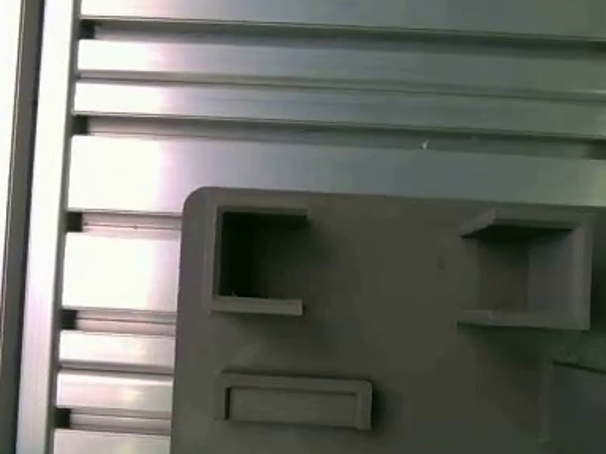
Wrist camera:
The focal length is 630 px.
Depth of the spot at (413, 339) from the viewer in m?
0.242 m.
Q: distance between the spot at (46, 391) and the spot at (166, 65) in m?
0.142 m.
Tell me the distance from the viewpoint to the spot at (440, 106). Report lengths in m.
0.261 m.
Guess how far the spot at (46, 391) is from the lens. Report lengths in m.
0.242 m.
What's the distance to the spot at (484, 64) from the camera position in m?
0.264 m.
